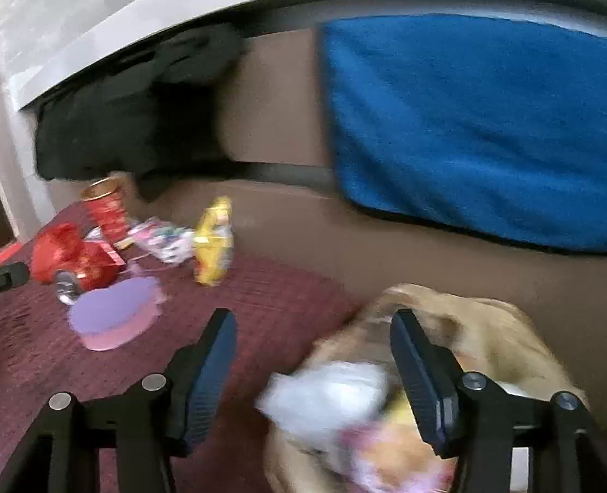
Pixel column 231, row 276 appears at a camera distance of 38 centimeters.
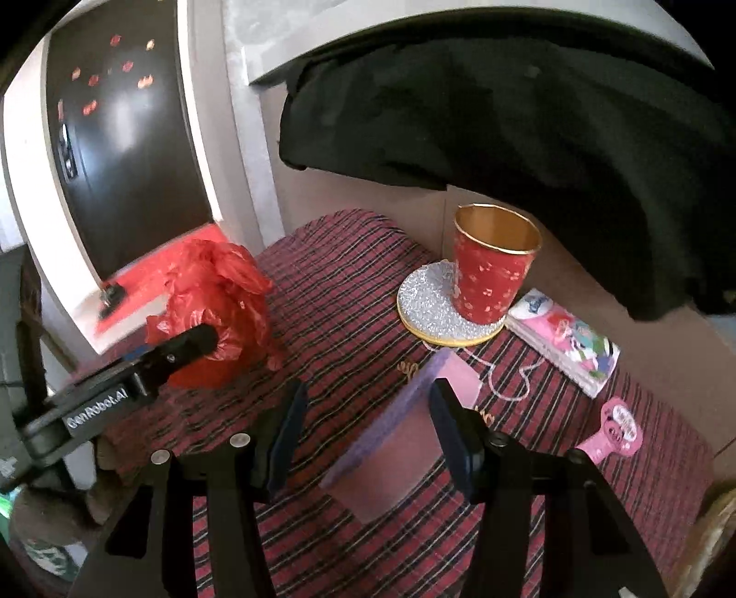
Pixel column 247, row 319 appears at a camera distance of 18 centimeters.
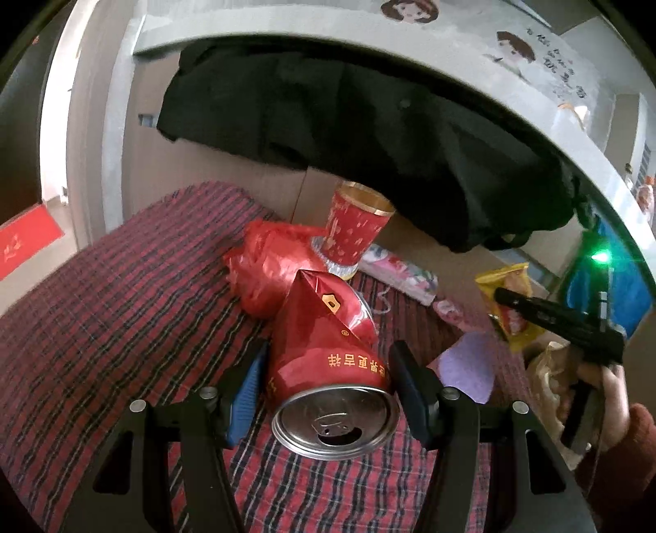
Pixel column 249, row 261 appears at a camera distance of 19 centimeters.
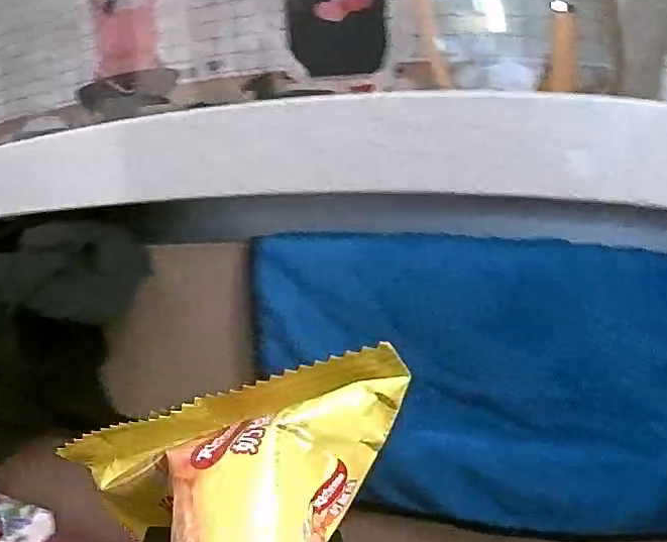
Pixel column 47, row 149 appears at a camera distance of 38 centimeters.
